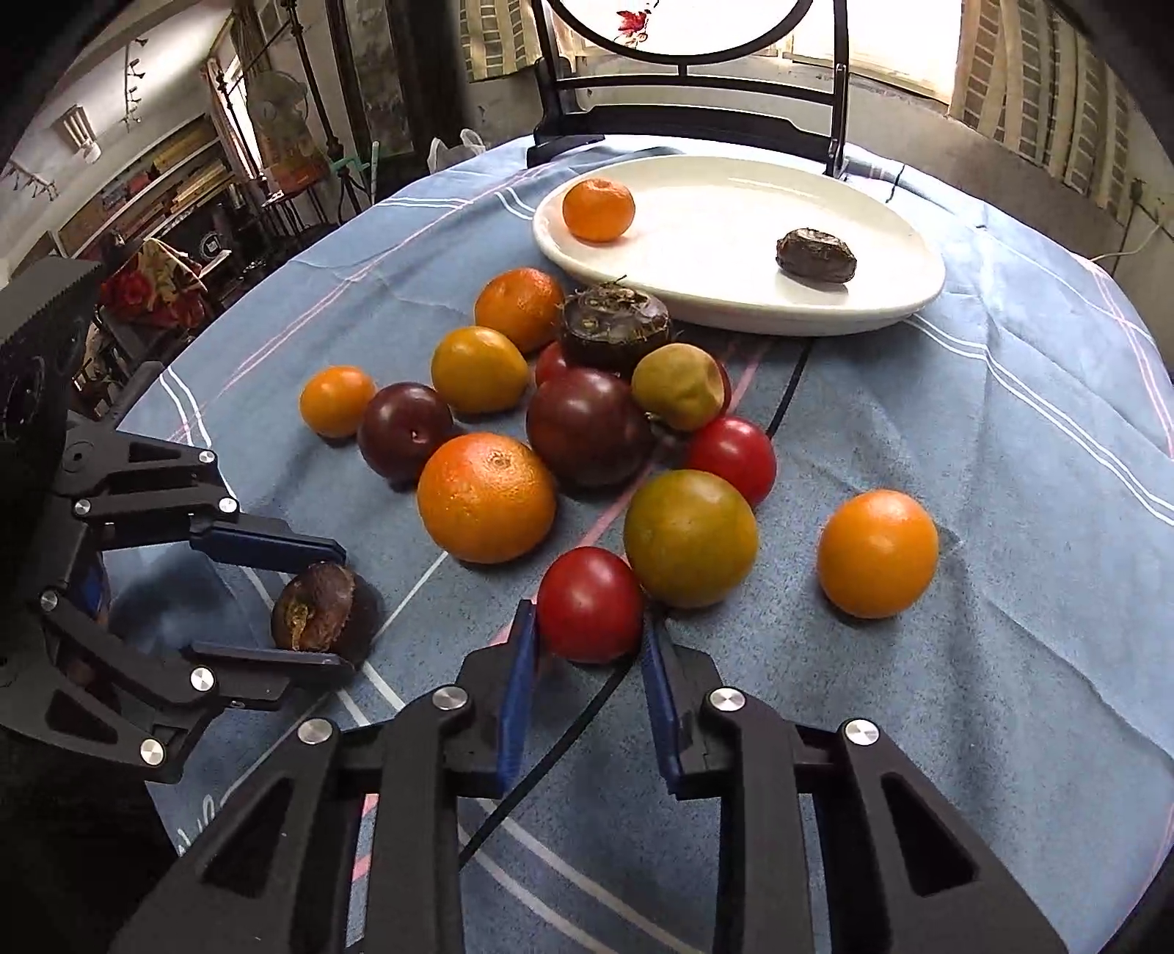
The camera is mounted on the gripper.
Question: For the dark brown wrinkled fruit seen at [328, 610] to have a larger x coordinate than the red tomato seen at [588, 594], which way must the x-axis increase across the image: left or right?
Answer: left

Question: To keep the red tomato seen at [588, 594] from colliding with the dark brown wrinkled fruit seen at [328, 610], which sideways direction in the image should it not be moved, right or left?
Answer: left

